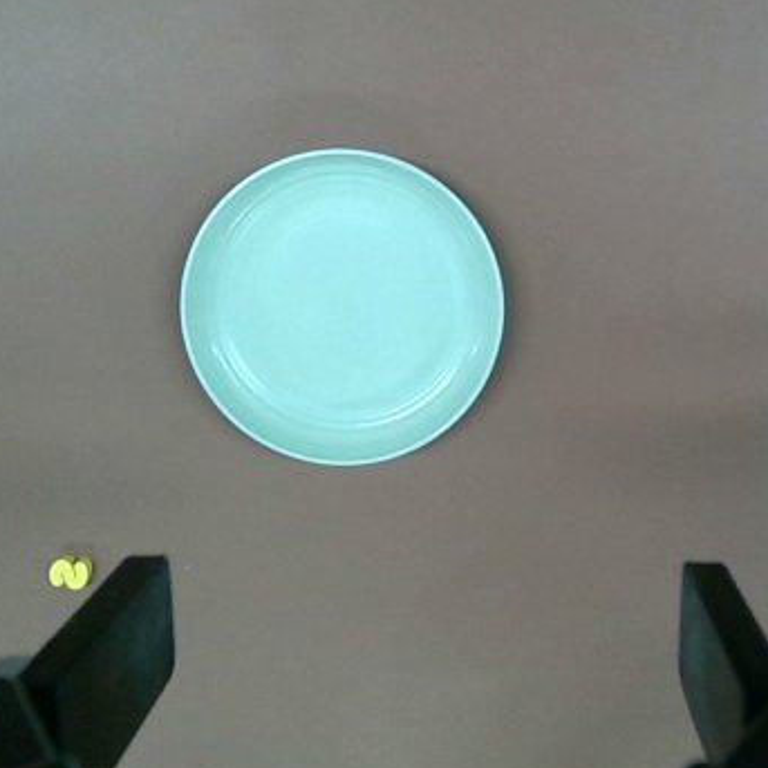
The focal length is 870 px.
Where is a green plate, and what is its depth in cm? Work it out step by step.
Location: (345, 303)
Edges: (180, 306), (504, 306)
Size in pixels = 504 - 180 = 324 px
Actual size ≈ 20.0 cm
Depth = focal length · actual size / size in pixels = 870 · 20.0 / 324 = 53.7 cm
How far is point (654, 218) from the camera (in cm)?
55.8
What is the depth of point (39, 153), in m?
0.537
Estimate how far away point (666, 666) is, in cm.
59.9
